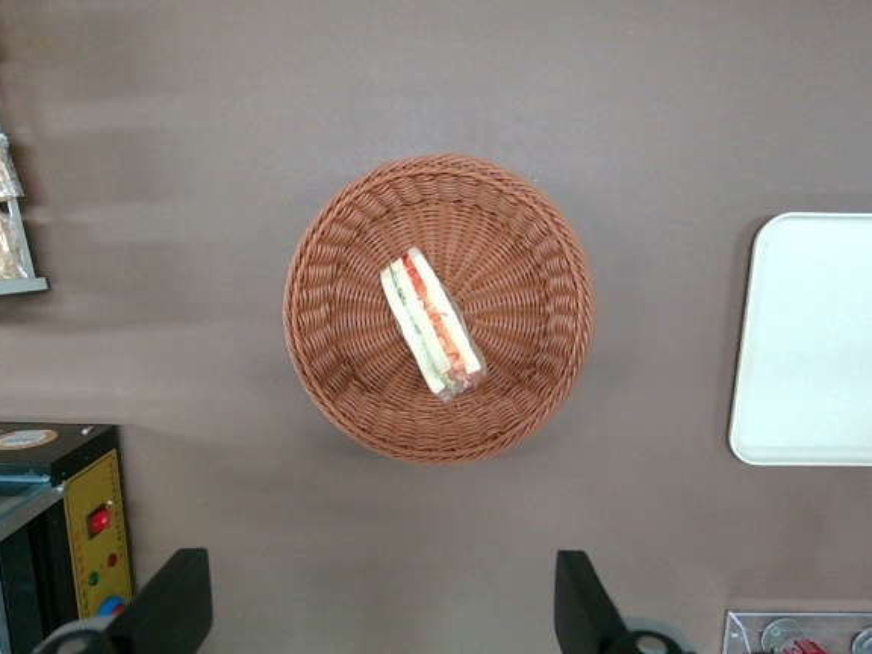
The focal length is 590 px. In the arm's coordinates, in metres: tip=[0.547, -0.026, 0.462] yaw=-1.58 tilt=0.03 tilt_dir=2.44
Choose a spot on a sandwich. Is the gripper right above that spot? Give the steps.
Sandwich: pixel (430, 321)
Where the gripper would land: (423, 353)
Error right in the image: about 0.007 m
Error up in the image: about 0.026 m
Image right, in the arm's axes = (cos(yaw), sin(yaw)) = (cos(-1.58), sin(-1.58)) = (-0.009, -1.000)
Image up, in the arm's axes = (-sin(yaw), cos(yaw)) = (1.000, -0.009)
Move = error right * image right + error up * image up = 0.007 * (-0.009, -1.000) + 0.026 * (1.000, -0.009) = (0.026, -0.007) m
New position = tip + move = (0.547, -0.026) + (0.026, -0.007) = (0.573, -0.033) m
Length of the move = sqrt(0.026^2 + (-0.007)^2) = 0.027 m
Lined up (within 0.02 m)? 0.027 >= 0.02, so no
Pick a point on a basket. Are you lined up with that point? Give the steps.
Basket: pixel (344, 380)
Where the gripper would land: (423, 353)
Error right in the image: about -0.084 m
Error up in the image: about -0.042 m
Image right, in the arm's axes = (cos(yaw), sin(yaw)) = (cos(-1.58), sin(-1.58)) = (-0.009, -1.000)
Image up, in the arm's axes = (-sin(yaw), cos(yaw)) = (1.000, -0.009)
Move = error right * image right + error up * image up = -0.084 * (-0.009, -1.000) + (-0.042) * (1.000, -0.009) = (-0.041, 0.084) m
New position = tip + move = (0.547, -0.026) + (-0.041, 0.084) = (0.506, 0.058) m
Length of the move = sqrt((-0.041)^2 + 0.084^2) = 0.093 m
Lined up (within 0.02 m)? 0.093 >= 0.02, so no
